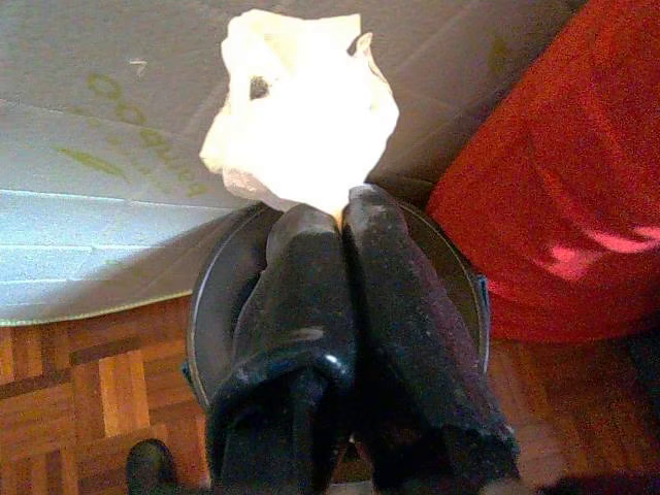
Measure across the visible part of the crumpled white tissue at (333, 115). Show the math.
Real span ≈ 4.2 cm
Endpoints: (227, 94), (394, 128)
Apparent span = √((394 - 227)² + (128 - 94)²) = 170 px
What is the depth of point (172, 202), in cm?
37.9
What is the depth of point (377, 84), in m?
0.103
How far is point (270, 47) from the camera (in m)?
0.094
